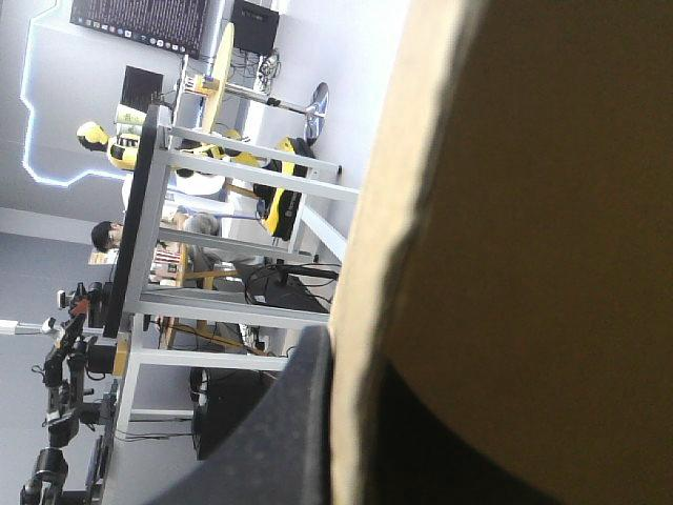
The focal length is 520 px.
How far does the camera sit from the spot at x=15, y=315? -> It's 367.6 centimeters away.
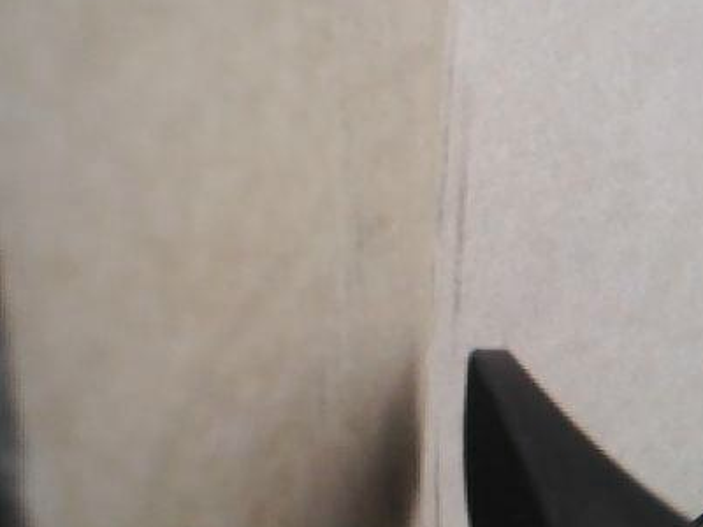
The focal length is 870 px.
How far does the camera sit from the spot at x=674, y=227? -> It's 18.5 centimeters away.
